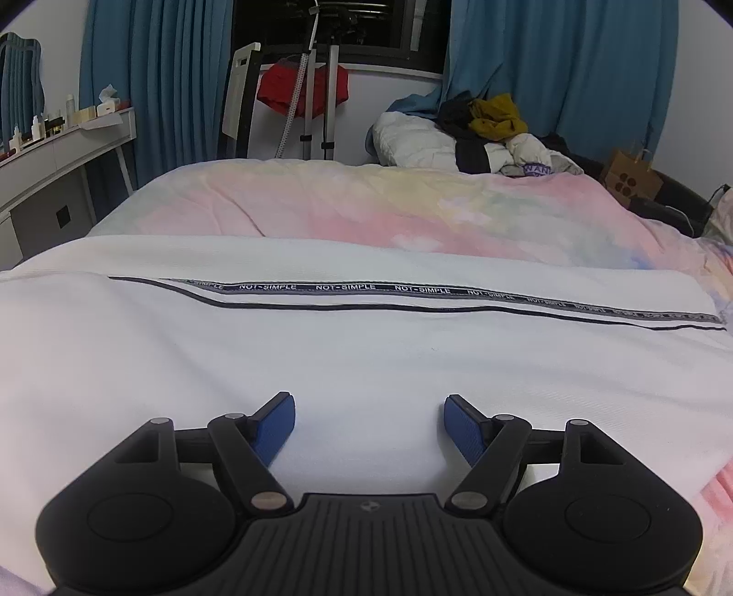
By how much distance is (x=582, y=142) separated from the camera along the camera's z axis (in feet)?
4.434

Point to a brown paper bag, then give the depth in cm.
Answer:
(632, 177), 117.9 cm

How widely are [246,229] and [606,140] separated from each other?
1901 mm

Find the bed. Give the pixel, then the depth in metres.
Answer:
(367, 206), 0.422 metres

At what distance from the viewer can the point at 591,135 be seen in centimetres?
131.8

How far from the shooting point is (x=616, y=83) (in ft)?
3.601

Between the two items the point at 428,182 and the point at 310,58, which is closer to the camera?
the point at 428,182

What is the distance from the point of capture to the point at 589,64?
1070 mm

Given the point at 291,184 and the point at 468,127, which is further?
the point at 468,127

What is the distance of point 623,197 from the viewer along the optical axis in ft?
4.130

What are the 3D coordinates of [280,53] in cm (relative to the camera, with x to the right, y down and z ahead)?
(-44.5, -134.0, 131.0)

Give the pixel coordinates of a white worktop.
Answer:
[69, 142]

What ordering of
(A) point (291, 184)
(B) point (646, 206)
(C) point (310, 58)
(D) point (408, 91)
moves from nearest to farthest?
(A) point (291, 184) → (B) point (646, 206) → (C) point (310, 58) → (D) point (408, 91)

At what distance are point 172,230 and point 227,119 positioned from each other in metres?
1.112

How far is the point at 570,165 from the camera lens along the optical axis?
1.008 meters

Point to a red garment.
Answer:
(279,85)

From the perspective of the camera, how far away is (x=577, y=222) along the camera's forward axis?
471 millimetres

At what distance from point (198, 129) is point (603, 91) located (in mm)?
2059

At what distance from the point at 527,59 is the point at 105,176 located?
2300 mm

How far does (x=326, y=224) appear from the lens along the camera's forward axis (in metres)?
0.374

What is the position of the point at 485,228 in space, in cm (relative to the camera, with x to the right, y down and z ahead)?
(15.7, -12.3, 43.4)
